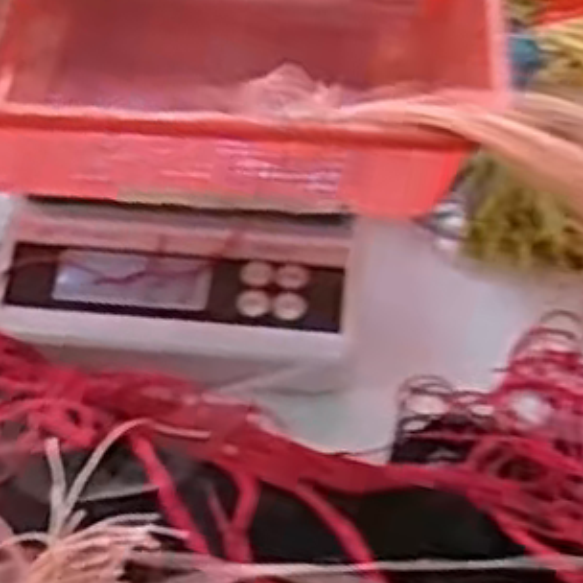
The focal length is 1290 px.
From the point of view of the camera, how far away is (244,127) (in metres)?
0.49

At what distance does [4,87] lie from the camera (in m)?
0.59

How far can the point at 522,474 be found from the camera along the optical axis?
1.619 feet

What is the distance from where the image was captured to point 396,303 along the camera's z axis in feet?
2.00

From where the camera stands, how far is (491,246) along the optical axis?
0.59m

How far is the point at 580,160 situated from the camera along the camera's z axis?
475 mm

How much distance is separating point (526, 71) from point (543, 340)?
11.9 cm

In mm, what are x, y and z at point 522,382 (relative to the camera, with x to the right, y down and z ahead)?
(96, 38, 539)

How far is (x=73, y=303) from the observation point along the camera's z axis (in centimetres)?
53.5

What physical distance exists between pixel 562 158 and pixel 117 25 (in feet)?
0.88

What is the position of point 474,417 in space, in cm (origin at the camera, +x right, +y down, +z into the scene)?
(7.4, 5.1, 52.4)

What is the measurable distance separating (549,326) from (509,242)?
0.05 meters

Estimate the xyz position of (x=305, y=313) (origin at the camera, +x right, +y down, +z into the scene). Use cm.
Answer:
(0.6, 0.9, 53.4)

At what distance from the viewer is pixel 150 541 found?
43.2 cm

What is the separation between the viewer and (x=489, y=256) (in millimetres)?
590

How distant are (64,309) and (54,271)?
1.9 cm

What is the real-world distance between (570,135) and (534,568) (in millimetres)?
160
